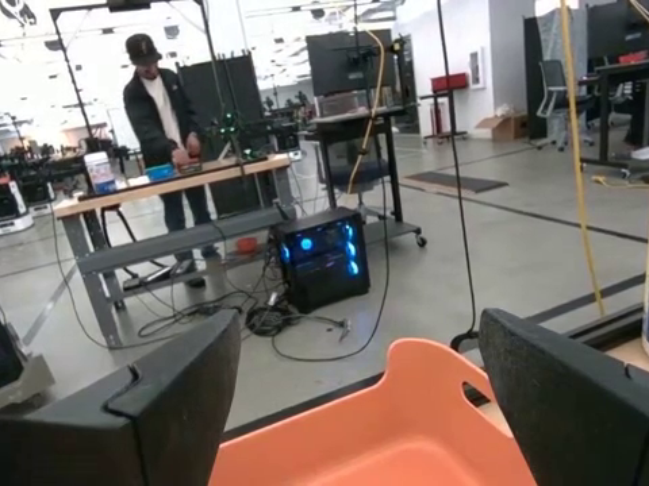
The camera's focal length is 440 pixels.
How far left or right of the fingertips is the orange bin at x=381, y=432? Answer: 37 mm to the right
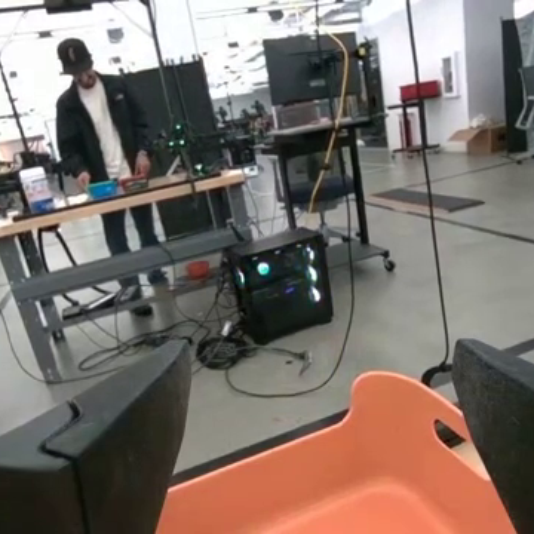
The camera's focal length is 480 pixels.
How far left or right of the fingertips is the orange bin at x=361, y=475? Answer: 47 mm to the right
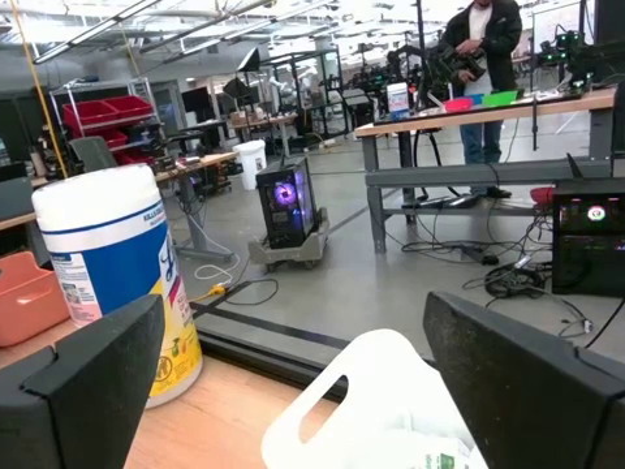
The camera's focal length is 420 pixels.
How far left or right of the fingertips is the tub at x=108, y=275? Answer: 124 mm to the left
